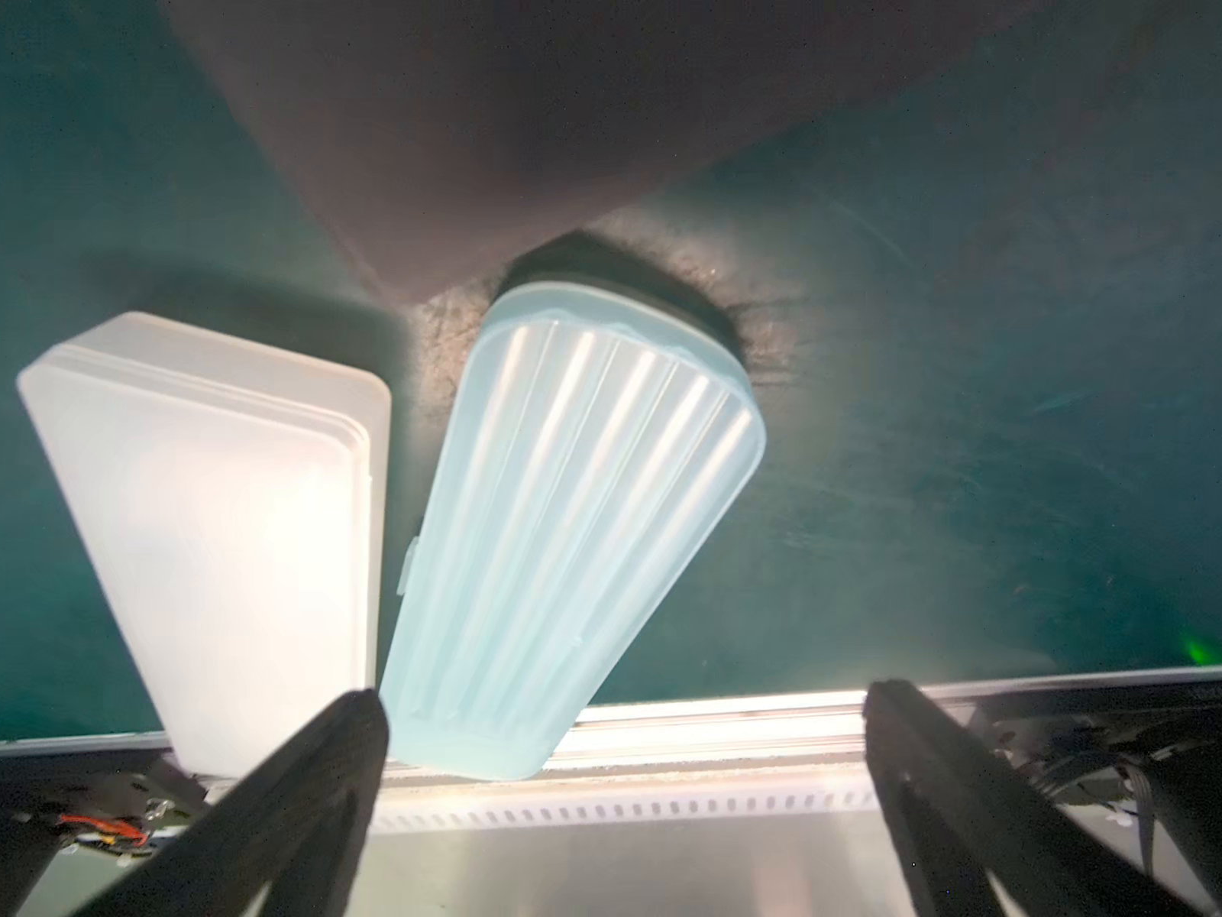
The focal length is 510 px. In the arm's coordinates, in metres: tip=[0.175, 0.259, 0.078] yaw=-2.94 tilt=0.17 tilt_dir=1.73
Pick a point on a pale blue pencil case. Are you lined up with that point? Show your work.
Pale blue pencil case: at (573, 517)
Spot straight below the gripper: (619, 516)
Error right in the image ≈ -0.012 m
Error up in the image ≈ -0.001 m
Image right, in the arm's axes = (cos(yaw), sin(yaw)) = (cos(-2.94), sin(-2.94)) = (-0.980, -0.200)
Image up, in the arm's axes = (-sin(yaw), cos(yaw)) = (0.200, -0.980)
Move = error right × image right + error up × image up = -0.012 × (-0.980, -0.200) + (-0.001) × (0.200, -0.980) = (0.012, 0.003) m
Target = tip + move = (0.175, 0.259) + (0.012, 0.003) = (0.187, 0.262) m
Distance to move = √(0.012² + 0.003²) = 0.012 m
Lined up (within 0.02 m)? 0.012 < 0.02, so yes
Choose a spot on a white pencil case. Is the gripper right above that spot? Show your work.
White pencil case: at (217, 509)
Spot straight below the gripper: (619, 516)
Error right in the image ≈ -0.103 m
Error up in the image ≈ 0.007 m
Image right, in the arm's axes = (cos(yaw), sin(yaw)) = (cos(-2.94), sin(-2.94)) = (-0.980, -0.200)
Image up, in the arm's axes = (-sin(yaw), cos(yaw)) = (0.200, -0.980)
Move = error right × image right + error up × image up = -0.103 × (-0.980, -0.200) + 0.007 × (0.200, -0.980) = (0.102, 0.014) m
Target = tip + move = (0.175, 0.259) + (0.102, 0.014) = (0.277, 0.273) m
Distance to move = √(0.102² + 0.014²) = 0.103 m
Lined up (within 0.02 m)? 0.103 ≥ 0.02, so no
